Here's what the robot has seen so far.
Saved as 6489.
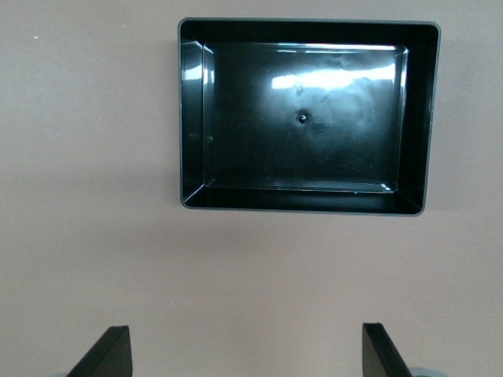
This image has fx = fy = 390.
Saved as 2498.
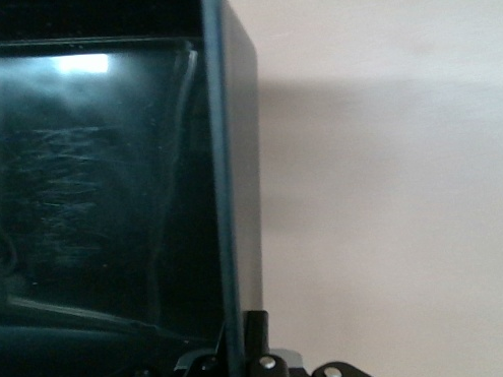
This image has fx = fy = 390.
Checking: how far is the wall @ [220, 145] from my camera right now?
around 9.5 cm

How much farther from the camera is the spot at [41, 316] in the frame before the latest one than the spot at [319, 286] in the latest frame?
36.5 cm

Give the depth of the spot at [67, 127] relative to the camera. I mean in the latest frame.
around 22.6 cm

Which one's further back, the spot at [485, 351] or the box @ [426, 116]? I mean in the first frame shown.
the spot at [485, 351]

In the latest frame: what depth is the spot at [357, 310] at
around 33.3 cm

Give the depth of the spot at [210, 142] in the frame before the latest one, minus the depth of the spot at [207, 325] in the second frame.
38.3 cm

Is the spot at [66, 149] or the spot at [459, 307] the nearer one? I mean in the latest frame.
the spot at [66, 149]

